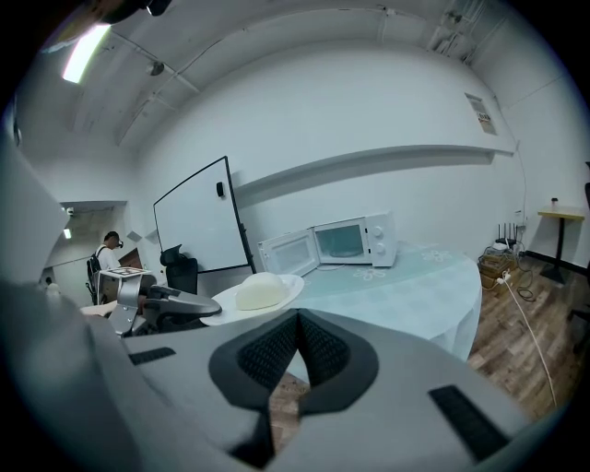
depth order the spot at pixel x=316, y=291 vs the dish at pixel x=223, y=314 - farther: spot at pixel x=316, y=291
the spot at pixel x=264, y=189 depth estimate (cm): 122.8
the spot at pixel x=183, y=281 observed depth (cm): 107.8
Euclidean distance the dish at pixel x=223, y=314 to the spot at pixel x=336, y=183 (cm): 117.7
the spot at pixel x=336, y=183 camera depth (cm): 111.0
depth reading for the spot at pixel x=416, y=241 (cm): 101.4
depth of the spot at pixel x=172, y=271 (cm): 112.4
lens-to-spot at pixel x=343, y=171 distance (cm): 108.3
